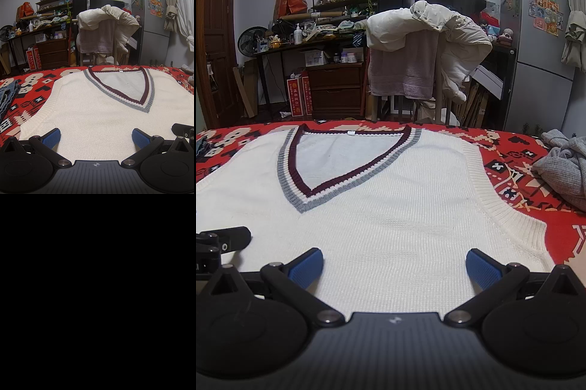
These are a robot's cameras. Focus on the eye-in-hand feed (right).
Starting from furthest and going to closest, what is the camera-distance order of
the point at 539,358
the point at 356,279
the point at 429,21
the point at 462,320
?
the point at 429,21 → the point at 356,279 → the point at 462,320 → the point at 539,358

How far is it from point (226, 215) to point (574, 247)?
38.1 cm

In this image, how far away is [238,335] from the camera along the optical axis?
3.8cm

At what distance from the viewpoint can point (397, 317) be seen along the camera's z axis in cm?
5.5

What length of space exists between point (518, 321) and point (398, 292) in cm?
10.9

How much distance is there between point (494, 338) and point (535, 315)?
1.5 centimetres

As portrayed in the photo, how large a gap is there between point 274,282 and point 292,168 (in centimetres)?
23.5

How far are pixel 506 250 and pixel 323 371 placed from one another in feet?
0.580

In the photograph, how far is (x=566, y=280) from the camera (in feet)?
0.206

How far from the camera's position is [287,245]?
0.588 feet

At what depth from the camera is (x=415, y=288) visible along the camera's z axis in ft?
0.480

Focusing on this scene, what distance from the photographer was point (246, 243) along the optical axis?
6.51 inches

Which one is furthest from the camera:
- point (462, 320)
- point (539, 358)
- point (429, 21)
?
point (429, 21)

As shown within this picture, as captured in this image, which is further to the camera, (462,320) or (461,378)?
(462,320)

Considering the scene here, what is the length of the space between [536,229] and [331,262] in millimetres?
191

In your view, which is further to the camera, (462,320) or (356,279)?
(356,279)

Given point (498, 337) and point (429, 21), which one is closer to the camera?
point (498, 337)

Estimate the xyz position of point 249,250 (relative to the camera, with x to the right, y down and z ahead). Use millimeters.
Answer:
(-127, 48, 166)

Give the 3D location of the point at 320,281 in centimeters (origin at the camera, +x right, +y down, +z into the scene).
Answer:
(-5.2, 6.3, 15.1)

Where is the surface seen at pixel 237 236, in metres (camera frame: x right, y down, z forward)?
(-0.130, 0.033, 0.154)

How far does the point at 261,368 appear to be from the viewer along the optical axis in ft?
0.104

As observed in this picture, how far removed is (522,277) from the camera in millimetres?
75

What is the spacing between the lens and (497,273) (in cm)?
9.9
